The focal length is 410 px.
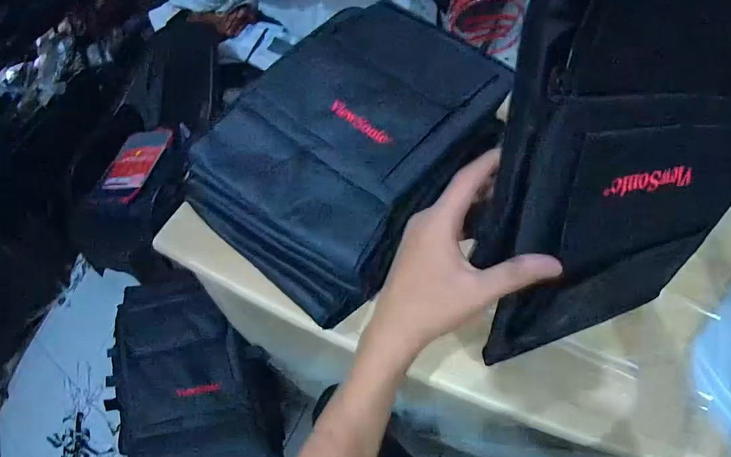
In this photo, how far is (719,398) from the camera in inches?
12.35

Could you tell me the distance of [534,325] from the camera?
0.304 metres

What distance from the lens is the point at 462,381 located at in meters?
0.385

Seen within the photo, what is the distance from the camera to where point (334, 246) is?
16.38 inches

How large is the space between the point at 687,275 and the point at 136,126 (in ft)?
5.369

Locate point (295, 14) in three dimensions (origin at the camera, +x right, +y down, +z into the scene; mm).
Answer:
(-307, -837, 1444)

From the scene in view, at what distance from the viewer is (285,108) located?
49.0cm

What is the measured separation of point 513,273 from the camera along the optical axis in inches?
9.18

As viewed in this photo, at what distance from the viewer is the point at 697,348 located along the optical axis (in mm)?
358

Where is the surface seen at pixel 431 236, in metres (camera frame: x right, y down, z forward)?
(0.041, 0.005, 0.254)

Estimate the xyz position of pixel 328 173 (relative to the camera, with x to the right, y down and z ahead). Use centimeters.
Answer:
(-4.1, -6.0, 44.5)

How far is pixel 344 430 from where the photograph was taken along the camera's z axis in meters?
0.267

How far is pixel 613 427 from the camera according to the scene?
1.092 ft
